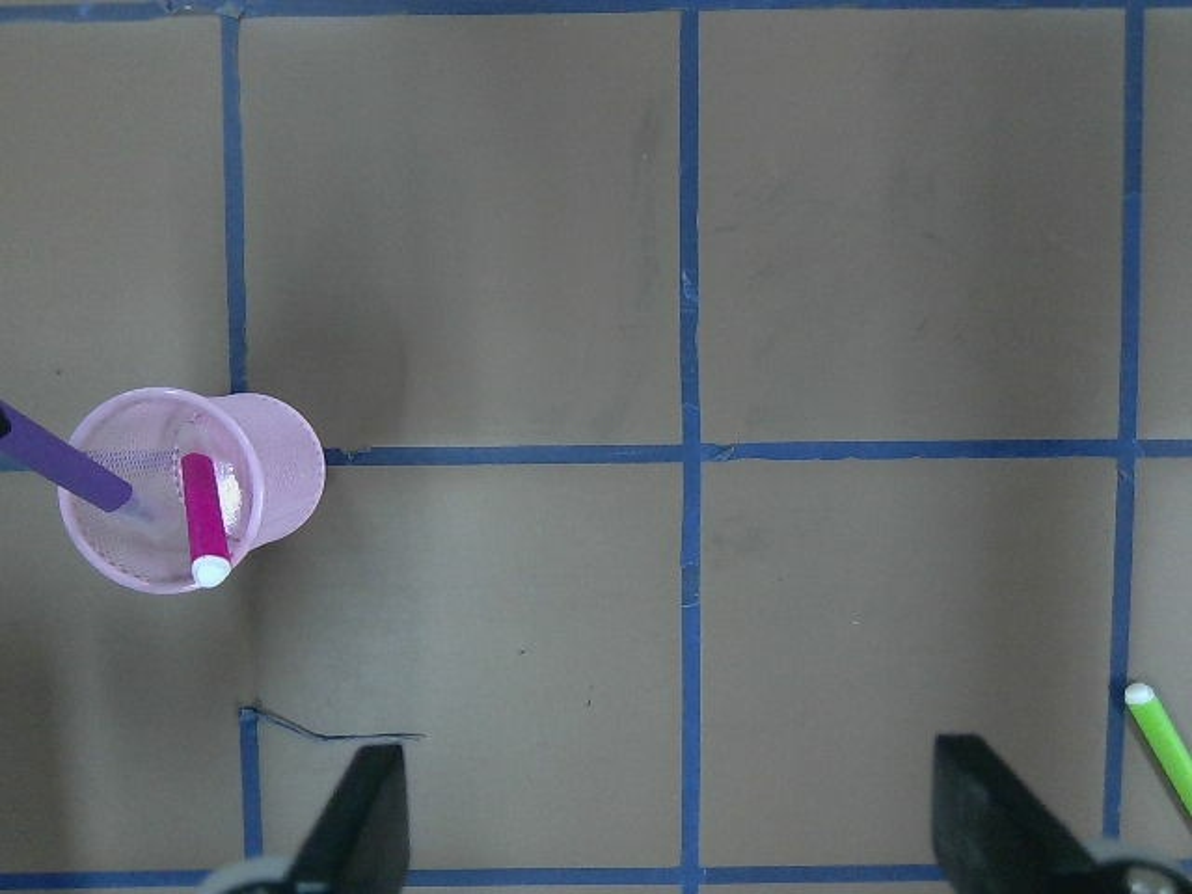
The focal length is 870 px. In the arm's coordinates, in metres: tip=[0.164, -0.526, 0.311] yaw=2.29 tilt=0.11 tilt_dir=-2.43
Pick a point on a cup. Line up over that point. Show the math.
Cup: pixel (298, 475)
Spot straight below the gripper: (624, 550)
Gap right in the image: about -0.161 m
Gap up in the image: about 0.047 m
Image right, in the arm's axes = (cos(yaw), sin(yaw)) = (cos(2.29), sin(2.29)) = (-0.659, 0.752)
Image up, in the arm's axes = (-sin(yaw), cos(yaw)) = (-0.752, -0.659)
Move = gap right * image right + gap up * image up = -0.161 * (-0.659, 0.752) + 0.047 * (-0.752, -0.659) = (0.071, -0.152) m
Target = tip + move = (0.164, -0.526) + (0.071, -0.152) = (0.235, -0.678) m
Length of the move = sqrt(0.071^2 + (-0.152)^2) = 0.168 m
Lined up already (within 0.02 m)? 0.168 >= 0.02, so no
